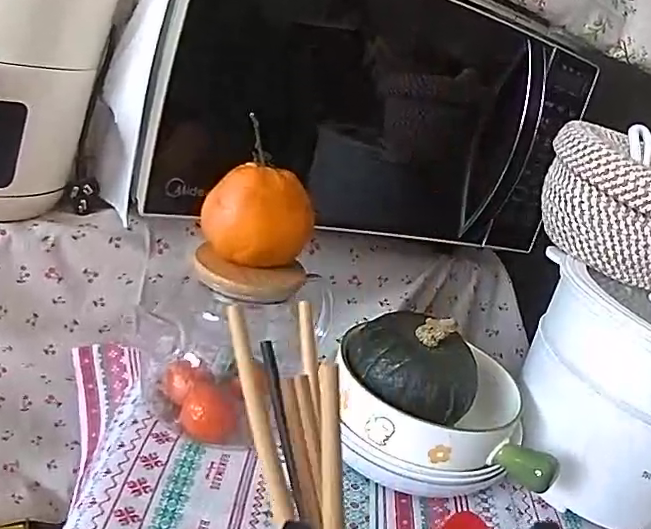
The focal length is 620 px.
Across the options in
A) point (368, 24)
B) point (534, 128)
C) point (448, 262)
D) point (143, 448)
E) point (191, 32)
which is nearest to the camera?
point (143, 448)

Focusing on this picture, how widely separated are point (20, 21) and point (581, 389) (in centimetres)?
53.6

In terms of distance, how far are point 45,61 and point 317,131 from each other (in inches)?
9.80

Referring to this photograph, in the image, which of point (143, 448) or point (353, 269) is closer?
point (143, 448)

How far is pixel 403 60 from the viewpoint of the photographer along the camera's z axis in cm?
53.6

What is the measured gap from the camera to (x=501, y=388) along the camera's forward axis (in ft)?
1.557

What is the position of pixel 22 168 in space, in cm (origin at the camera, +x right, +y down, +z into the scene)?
(-26.6, -9.4, 49.3)

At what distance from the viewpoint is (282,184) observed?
0.419 metres

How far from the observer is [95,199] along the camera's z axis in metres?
0.567

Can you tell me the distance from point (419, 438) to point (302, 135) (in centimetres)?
27.8

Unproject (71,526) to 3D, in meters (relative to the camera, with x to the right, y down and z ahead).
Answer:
(-0.163, 0.152, 0.334)

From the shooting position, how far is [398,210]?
618 millimetres

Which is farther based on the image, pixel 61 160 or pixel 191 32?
pixel 61 160

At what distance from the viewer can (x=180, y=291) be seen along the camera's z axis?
0.440 meters

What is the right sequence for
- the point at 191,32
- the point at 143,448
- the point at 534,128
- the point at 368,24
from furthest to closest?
the point at 534,128 → the point at 368,24 → the point at 191,32 → the point at 143,448

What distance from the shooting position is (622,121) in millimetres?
789

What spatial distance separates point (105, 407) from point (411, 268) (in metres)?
0.361

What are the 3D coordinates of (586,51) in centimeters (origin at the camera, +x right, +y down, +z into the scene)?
(27.0, -24.3, 60.0)

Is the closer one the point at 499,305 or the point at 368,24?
the point at 368,24

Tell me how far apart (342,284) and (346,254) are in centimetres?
3.4

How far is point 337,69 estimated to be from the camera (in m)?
0.515

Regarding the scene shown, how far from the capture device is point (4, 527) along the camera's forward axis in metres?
0.508

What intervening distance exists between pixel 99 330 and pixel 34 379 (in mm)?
83
